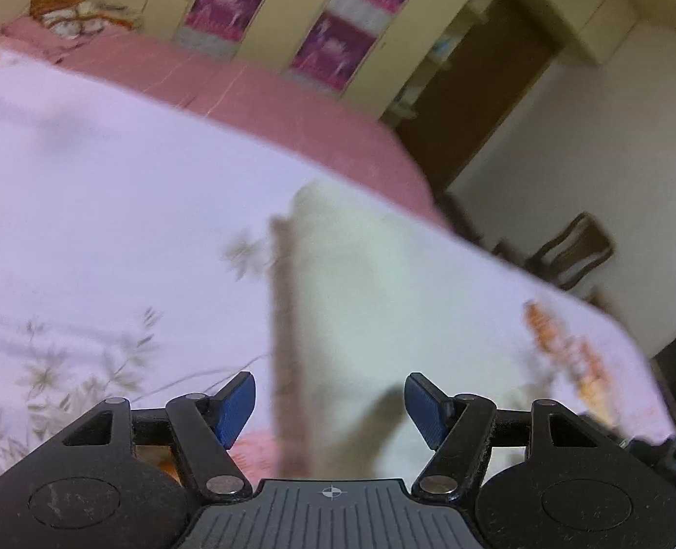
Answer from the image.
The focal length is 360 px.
<question>Point to the floral bedsheet.</question>
<answer>(x=88, y=228)</answer>
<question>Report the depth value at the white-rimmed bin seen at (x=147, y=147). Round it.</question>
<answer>I'd need a view that shows the white-rimmed bin, and this one doesn't.</answer>
<question>Does the photo show a wooden chair?</question>
<answer>yes</answer>
<question>Is the wardrobe seen at (x=283, y=14) nearer the camera than pixel (x=470, y=124), or is it the reverse?</question>
<answer>the wardrobe seen at (x=283, y=14)</answer>
<question>Can the camera see the pink blanket right now?</question>
<answer>yes</answer>
